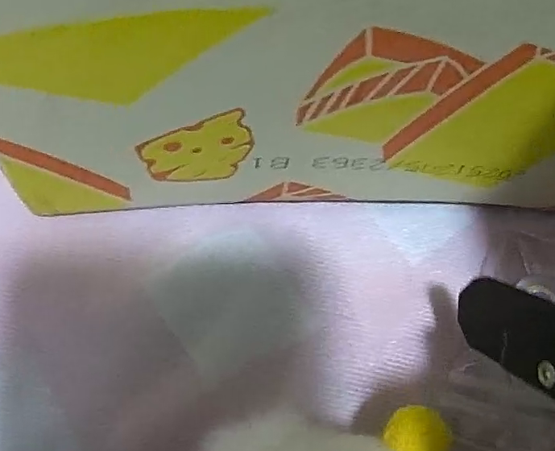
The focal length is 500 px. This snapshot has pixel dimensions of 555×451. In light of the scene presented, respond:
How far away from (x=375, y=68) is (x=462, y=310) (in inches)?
2.49

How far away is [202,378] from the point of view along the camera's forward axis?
0.117 metres

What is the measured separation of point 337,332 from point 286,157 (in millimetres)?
47

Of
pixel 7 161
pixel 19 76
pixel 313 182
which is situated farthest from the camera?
pixel 313 182

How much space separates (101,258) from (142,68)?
0.061 meters

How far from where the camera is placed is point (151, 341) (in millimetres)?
121

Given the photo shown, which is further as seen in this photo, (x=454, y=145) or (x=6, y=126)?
(x=454, y=145)

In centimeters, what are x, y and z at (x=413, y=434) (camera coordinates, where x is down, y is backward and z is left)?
(4.7, -10.6, -3.4)

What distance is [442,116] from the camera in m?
0.114

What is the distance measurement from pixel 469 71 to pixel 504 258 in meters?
0.070

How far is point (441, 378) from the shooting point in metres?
0.125

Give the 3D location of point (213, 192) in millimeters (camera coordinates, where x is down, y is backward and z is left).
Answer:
(-9, -134, 17)

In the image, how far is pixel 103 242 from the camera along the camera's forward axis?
5.27 inches

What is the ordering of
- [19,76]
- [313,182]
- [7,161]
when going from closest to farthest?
[19,76], [7,161], [313,182]

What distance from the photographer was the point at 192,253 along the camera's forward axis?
135 mm

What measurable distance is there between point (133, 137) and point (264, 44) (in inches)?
1.49

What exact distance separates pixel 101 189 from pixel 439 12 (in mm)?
92

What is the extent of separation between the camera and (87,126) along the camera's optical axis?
10.4 cm

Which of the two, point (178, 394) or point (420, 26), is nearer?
point (420, 26)

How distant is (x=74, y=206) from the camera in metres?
0.130

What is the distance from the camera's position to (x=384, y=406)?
0.119 meters

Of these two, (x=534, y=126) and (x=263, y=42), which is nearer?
(x=263, y=42)

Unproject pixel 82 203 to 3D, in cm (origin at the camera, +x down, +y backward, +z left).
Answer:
(-0.7, -12.9, 5.2)
